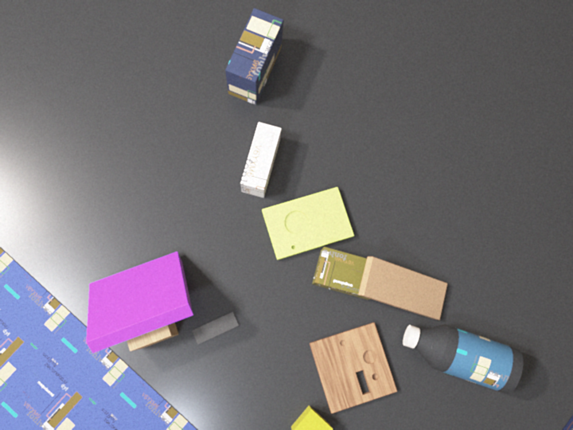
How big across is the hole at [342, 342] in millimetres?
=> About 9 mm
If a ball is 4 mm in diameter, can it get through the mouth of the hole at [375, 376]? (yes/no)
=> Yes
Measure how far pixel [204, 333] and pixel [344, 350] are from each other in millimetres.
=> About 205 mm
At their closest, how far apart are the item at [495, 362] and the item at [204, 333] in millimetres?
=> About 238 mm
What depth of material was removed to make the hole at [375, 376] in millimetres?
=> About 7 mm
